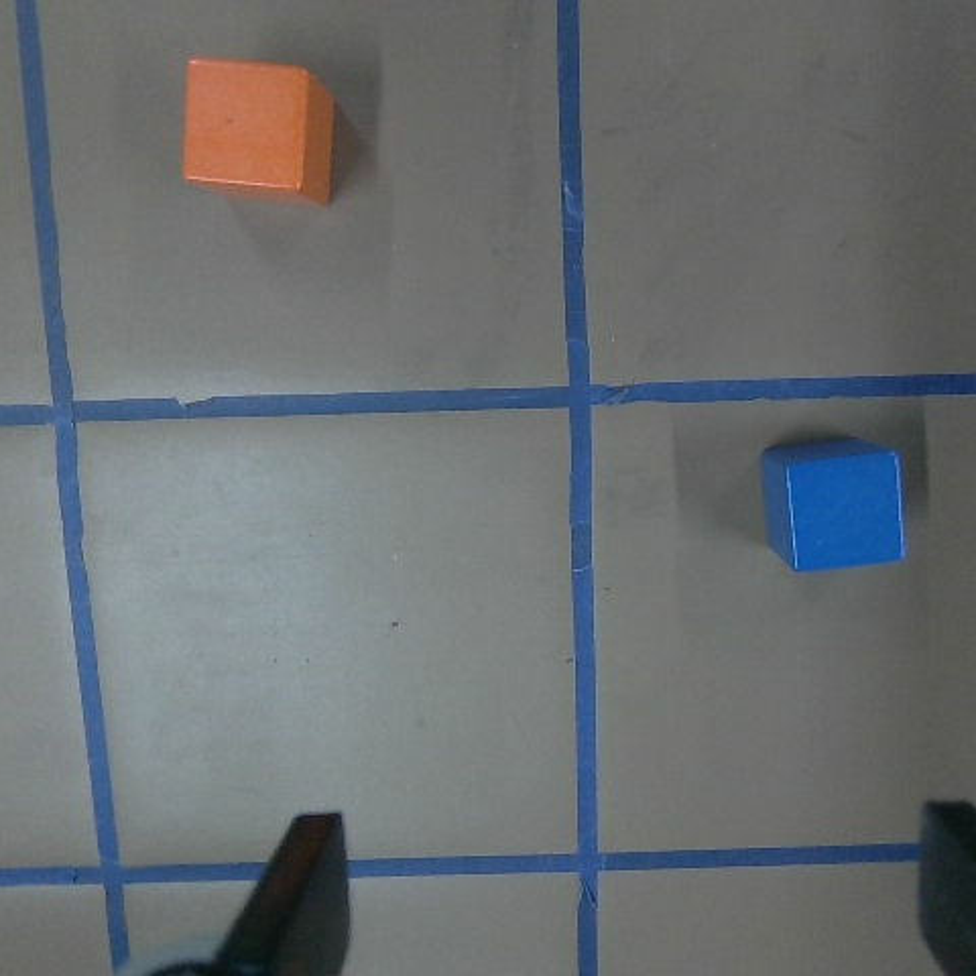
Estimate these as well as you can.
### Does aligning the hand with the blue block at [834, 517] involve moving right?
Yes.

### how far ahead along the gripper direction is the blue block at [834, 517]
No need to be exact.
Roughly 0.25 m.

